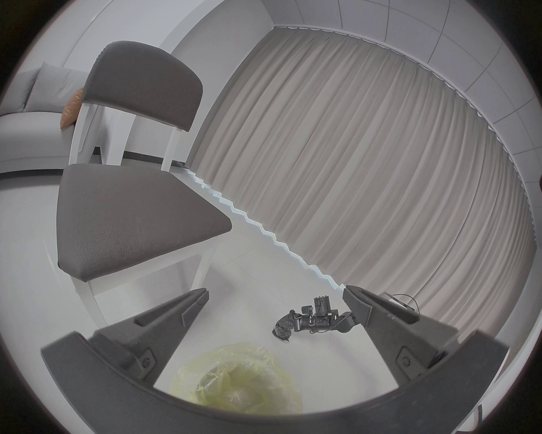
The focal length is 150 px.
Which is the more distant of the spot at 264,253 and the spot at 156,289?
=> The spot at 264,253
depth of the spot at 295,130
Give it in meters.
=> 1.383 m
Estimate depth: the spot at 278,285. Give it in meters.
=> 0.949 m
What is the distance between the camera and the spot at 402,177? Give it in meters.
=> 1.057 m
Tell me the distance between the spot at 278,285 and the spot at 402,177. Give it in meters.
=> 1.446 m
